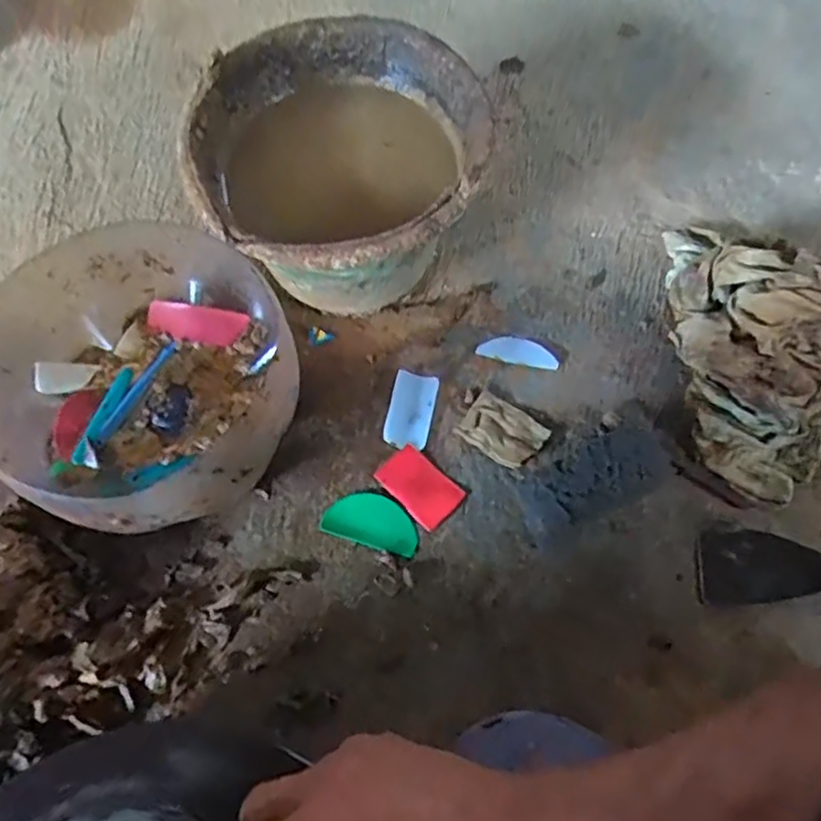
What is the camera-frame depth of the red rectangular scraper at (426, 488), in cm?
60.4
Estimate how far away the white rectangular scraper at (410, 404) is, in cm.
63.1
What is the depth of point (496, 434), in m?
0.61
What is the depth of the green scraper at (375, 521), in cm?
58.9
